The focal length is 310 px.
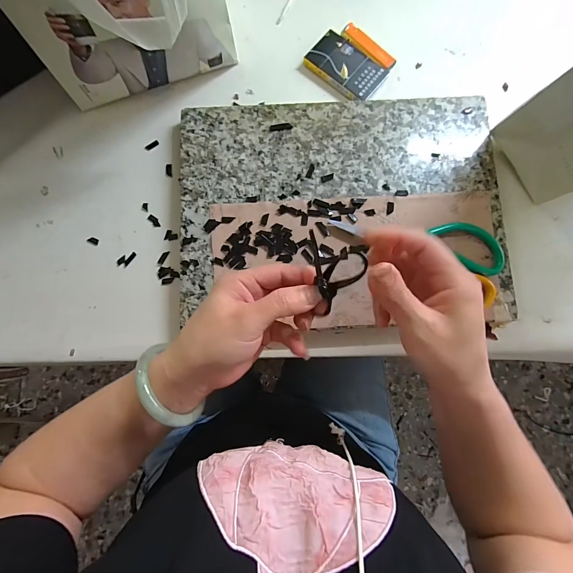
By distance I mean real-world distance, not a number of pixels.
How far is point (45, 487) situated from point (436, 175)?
0.48 meters

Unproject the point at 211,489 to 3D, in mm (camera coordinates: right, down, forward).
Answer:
(-48, 131, 202)

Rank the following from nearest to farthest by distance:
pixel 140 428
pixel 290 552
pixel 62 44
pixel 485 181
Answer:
pixel 290 552 < pixel 140 428 < pixel 62 44 < pixel 485 181

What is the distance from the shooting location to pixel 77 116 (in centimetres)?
40.3

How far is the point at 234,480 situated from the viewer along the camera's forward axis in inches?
8.29

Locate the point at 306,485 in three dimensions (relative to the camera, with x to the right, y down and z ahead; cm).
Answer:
(1.3, 13.3, 20.9)

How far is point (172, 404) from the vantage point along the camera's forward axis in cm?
23.8

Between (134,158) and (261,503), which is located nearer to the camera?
(261,503)

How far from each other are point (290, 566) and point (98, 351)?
0.30 m

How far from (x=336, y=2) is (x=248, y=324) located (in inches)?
18.55

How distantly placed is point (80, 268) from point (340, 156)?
34.3cm

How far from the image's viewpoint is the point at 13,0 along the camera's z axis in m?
0.26

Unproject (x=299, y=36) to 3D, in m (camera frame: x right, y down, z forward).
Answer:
(0.017, -0.336, 0.421)

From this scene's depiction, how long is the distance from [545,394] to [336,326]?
1.08 meters

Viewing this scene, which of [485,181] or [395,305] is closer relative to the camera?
[395,305]

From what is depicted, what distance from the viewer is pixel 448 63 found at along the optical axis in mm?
423

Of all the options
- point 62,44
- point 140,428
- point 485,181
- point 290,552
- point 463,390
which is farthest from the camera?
point 485,181

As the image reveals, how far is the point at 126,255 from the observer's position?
38.3cm

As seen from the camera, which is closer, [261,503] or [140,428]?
[261,503]

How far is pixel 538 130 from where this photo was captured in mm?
337

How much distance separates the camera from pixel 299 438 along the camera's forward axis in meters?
0.43

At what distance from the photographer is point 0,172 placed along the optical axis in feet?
1.28

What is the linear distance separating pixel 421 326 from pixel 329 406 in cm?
27.9
